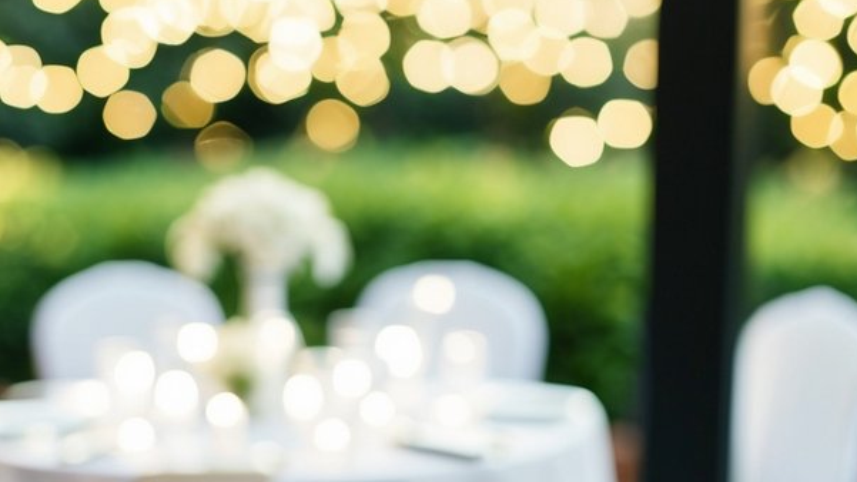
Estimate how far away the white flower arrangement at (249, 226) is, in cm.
365.6
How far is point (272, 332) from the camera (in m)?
3.49
